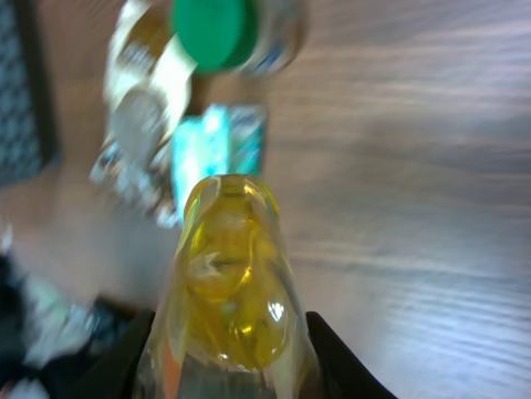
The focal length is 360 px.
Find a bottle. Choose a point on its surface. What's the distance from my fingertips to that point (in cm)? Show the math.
Where the fingertips would meet: at (240, 329), depth ~ 9.5 cm
Bottle: at (238, 33), depth ~ 23.1 cm
Forward = object depth - fingertip depth = 23.1 - 9.5 = 13.6 cm
Right of the fingertips ~ -0.2 cm
Down from the fingertips ~ -14.1 cm
Total distance = sqrt(forward**2 + right**2 + down**2) = sqrt(13.6**2 + (-0.2)**2 + (-14.1)**2) = 19.6 cm
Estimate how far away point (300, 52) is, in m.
0.297
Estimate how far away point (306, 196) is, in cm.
32.7
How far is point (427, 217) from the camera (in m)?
0.267
